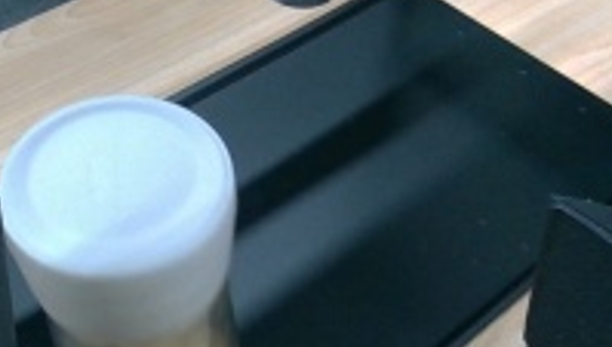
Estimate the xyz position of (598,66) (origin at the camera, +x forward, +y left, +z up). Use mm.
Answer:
(456, -182, 67)

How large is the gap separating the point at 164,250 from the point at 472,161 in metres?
0.232

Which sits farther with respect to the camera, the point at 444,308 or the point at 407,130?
the point at 407,130

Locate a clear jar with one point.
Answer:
[127, 302]

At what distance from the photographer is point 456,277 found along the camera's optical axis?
323 millimetres

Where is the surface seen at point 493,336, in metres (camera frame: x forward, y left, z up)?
(0.309, -0.084, -0.074)

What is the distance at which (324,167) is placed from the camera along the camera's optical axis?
1.192ft

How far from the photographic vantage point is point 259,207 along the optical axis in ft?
1.122

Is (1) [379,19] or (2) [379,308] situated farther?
(1) [379,19]

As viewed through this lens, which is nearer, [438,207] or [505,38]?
[438,207]

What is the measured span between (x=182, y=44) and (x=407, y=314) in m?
0.232

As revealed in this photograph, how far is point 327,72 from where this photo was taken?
417 millimetres

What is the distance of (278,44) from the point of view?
1.406 feet

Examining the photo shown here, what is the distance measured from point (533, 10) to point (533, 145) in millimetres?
145

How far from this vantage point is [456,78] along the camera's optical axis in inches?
16.55

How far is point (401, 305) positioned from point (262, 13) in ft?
0.786

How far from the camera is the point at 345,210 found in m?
0.343

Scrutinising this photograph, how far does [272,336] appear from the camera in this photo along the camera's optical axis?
293 millimetres
